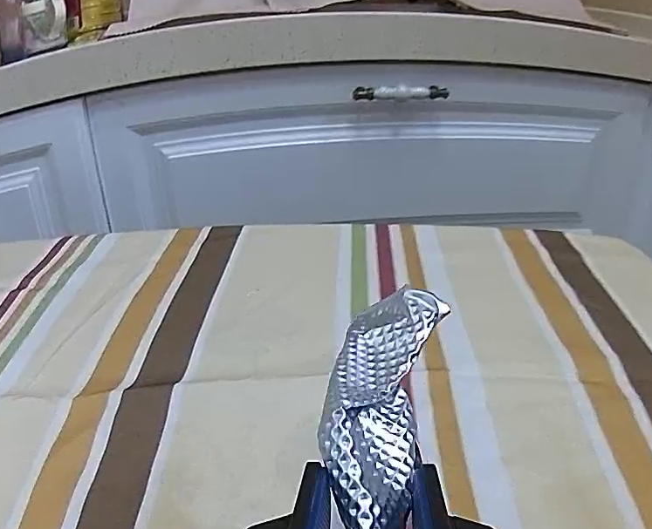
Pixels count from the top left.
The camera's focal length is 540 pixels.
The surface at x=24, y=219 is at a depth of 647 millimeters.
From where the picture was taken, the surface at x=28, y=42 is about 666 millimeters away.
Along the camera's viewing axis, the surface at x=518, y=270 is 389 millimeters out.
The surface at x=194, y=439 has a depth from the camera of 250 millimeters.
